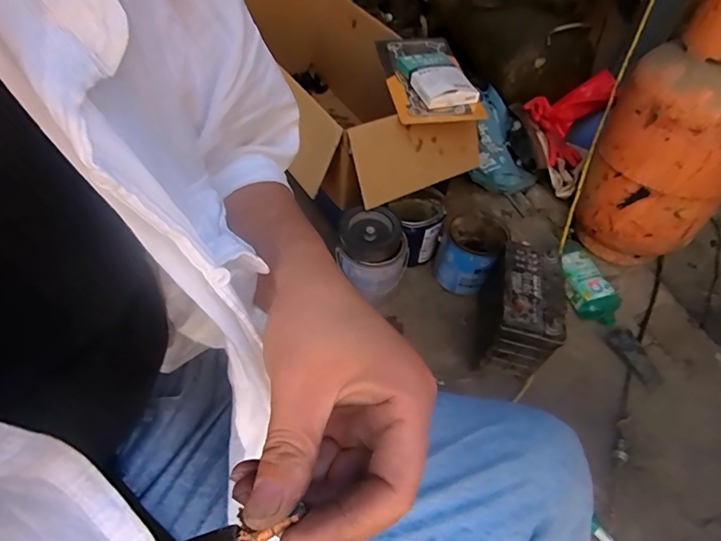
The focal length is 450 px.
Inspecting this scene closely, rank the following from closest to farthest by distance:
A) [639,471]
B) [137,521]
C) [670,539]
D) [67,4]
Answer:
[67,4]
[137,521]
[670,539]
[639,471]

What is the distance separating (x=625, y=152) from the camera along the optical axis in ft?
3.482

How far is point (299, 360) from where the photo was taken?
182 mm

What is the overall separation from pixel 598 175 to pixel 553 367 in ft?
1.692

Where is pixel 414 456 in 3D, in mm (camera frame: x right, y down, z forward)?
(21, 71, 168)

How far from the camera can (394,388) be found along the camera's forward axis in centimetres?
17.8

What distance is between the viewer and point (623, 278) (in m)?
1.203

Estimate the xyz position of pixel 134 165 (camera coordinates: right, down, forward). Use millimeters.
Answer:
(-87, -40, 172)

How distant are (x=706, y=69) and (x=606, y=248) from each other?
18.78 inches

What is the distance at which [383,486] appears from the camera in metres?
0.163

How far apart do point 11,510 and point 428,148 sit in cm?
99.5

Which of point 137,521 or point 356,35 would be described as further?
point 356,35

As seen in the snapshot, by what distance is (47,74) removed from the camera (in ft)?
0.487

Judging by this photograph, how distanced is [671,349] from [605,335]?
165mm

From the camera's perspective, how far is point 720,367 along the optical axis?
1.066m

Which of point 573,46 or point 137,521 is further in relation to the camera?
point 573,46

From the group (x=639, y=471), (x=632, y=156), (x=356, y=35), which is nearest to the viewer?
(x=639, y=471)

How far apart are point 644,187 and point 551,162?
318 mm

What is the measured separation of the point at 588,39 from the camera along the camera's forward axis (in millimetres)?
1328

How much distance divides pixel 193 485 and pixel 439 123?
2.988 ft

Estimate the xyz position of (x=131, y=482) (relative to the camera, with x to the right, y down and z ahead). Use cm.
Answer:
(-18.4, 17.0, 35.2)

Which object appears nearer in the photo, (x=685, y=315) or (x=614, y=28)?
(x=685, y=315)

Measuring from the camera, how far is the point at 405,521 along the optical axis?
16.11 inches
